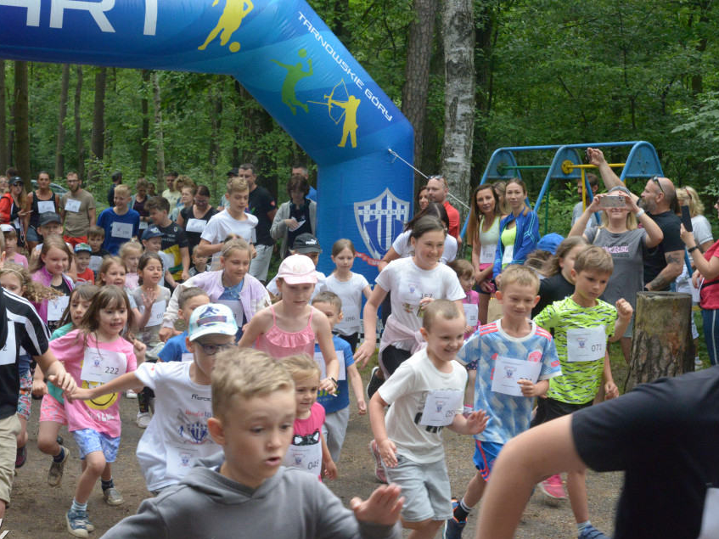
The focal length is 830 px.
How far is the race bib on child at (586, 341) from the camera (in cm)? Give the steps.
Opposite edges: (566, 343), (606, 343)
Physical size ≈ 26.7 cm
Apparent size = 606 - 566 = 40 px
Distance from the camera = focal length × physical size / apparent size = 830 × 26.7 / 40 = 554.0 cm
